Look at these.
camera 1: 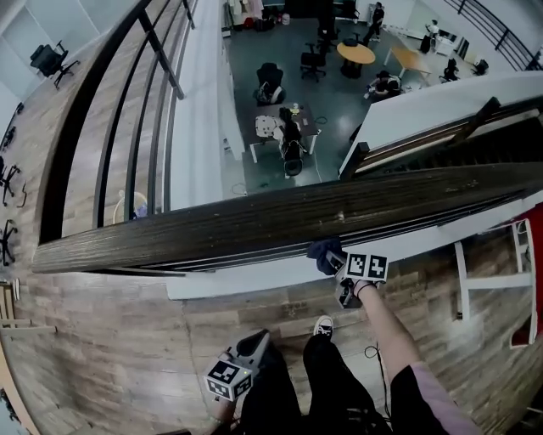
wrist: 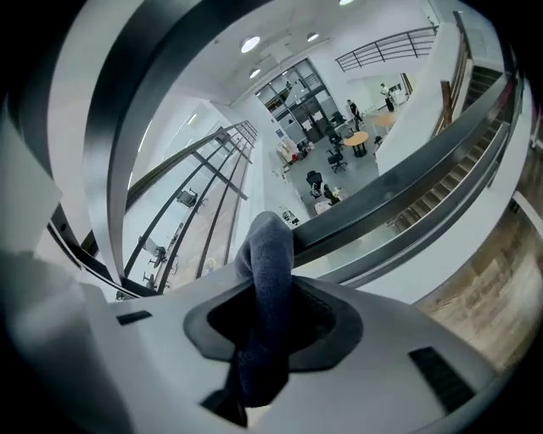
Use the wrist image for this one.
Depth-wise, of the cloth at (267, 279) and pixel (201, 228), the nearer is the cloth at (267, 279).
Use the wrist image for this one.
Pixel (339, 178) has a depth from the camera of 4.66 m.
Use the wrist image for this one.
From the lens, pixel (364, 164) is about 4.25 m away.
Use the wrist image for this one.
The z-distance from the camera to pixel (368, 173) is 3.91 m.
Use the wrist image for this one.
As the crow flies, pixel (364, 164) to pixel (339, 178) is 1.19 m.
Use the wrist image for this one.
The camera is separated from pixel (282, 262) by 0.10 m.
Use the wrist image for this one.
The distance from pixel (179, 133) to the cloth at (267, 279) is 5.90 m.
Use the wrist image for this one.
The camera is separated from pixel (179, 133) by 3.76 m.
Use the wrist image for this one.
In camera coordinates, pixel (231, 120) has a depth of 3.96 m.
